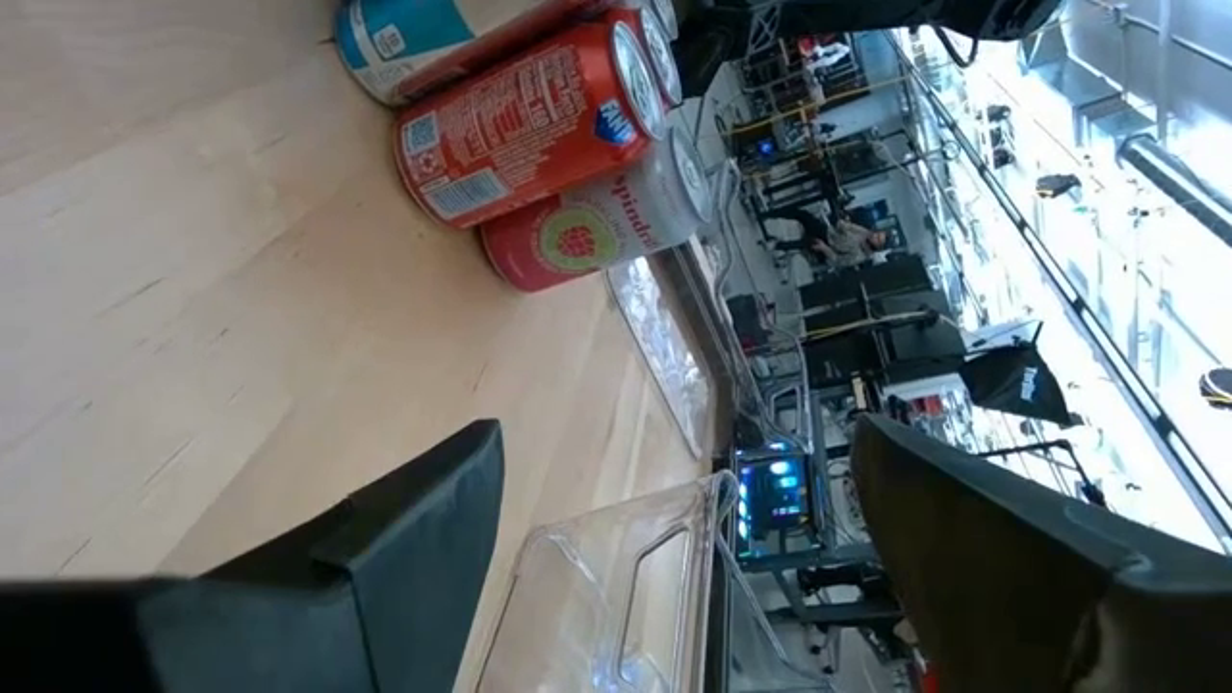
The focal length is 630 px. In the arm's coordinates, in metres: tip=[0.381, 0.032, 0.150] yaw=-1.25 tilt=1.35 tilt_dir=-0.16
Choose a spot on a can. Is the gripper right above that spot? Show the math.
Can: pixel (553, 118)
Where the gripper would land: (128, 573)
Gap right in the image ≈ 0.028 m
Gap up in the image ≈ 0.185 m
Image right, in the arm's axes = (cos(yaw), sin(yaw)) = (cos(-1.25), sin(-1.25)) = (0.315, -0.949)
Image up, in the arm's axes = (-sin(yaw), cos(yaw)) = (0.949, 0.315)
Move = gap right * image right + gap up * image up = 0.028 * (0.315, -0.949) + 0.185 * (0.949, 0.315) = (0.184, 0.032) m
New position = tip + move = (0.381, 0.032) + (0.184, 0.032) = (0.565, 0.064) m
Distance to move = sqrt(0.184^2 + 0.032^2) = 0.187 m
Lined up (within 0.02 m)? 0.187 >= 0.02, so no
